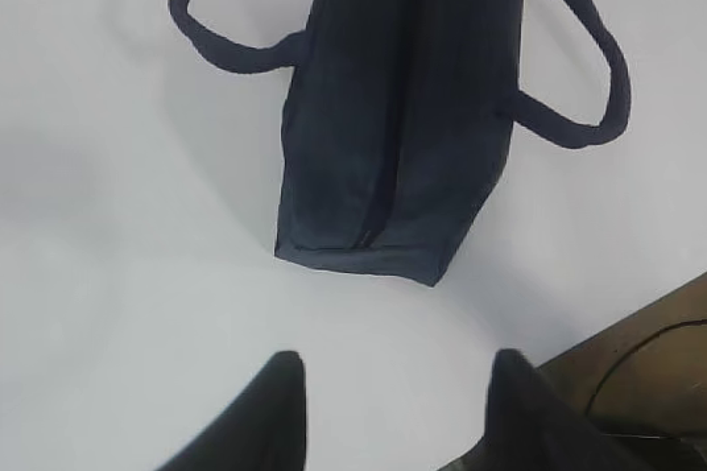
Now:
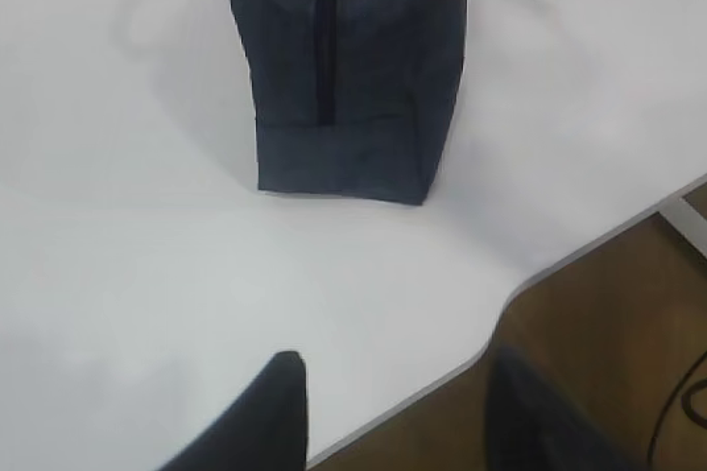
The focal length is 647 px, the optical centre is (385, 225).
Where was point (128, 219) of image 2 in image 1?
[145, 280]
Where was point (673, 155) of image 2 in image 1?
[677, 255]
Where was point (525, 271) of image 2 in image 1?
hidden
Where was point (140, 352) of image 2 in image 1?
[165, 429]
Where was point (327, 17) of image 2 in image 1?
[383, 193]
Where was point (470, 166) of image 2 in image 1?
[485, 249]
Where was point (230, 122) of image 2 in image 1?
[246, 169]
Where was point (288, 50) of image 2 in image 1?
[336, 204]
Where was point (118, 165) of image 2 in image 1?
[131, 213]
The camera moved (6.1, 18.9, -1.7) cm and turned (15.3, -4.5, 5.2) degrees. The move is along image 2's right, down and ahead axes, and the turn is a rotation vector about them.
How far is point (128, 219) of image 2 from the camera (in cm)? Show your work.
In image 1: (145, 280)
Lens distortion: small
Corrected for the turn = (145, 280) rotated by (-15.3, 4.5, -5.2) degrees = (202, 479)
Shift in y = 479 - 219 = 260 px
Pixels from centre = 479 - 225 = 254 px
Depth = (focal length * move down - pixels from centre * move ahead) / shift = (647 * 18.9 - 254 * (-1.7)) / 260 = (12228.3 - (-431.8)) / 260 = 12660.1 / 260 = 48.7 cm
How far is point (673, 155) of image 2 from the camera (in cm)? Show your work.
In image 1: (677, 255)
Lens distortion: small
Corrected for the turn = (677, 255) rotated by (-15.3, 4.5, -5.2) degrees = (766, 407)
Shift in y = 407 - 155 = 252 px
Pixels from centre = 407 - 225 = 182 px
Depth = (focal length * move down - pixels from centre * move ahead) / shift = (647 * 18.9 - 182 * (-1.7)) / 252 = (12228.3 - (-309.4)) / 252 = 12537.7 / 252 = 49.8 cm
